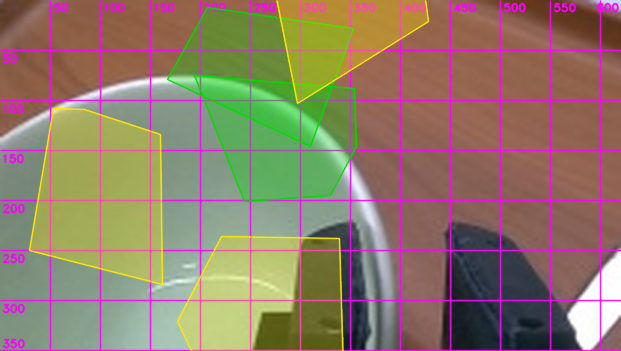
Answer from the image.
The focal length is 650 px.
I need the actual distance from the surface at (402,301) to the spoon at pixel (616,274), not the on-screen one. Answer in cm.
around 5.3 cm
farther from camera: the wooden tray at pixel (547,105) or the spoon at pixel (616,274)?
the wooden tray
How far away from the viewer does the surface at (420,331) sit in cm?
around 15.9 cm
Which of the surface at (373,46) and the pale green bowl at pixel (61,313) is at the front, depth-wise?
the pale green bowl at pixel (61,313)
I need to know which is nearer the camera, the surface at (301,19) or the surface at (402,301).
the surface at (402,301)
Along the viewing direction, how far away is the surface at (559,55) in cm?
around 19.4 cm
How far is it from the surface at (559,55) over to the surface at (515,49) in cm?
around 1.4 cm
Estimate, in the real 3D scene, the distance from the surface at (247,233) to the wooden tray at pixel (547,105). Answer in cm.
around 9.3 cm
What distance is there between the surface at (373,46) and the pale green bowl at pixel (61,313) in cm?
around 12.9 cm
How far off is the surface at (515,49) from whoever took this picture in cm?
around 20.0 cm
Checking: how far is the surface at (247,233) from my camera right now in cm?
around 16.8 cm
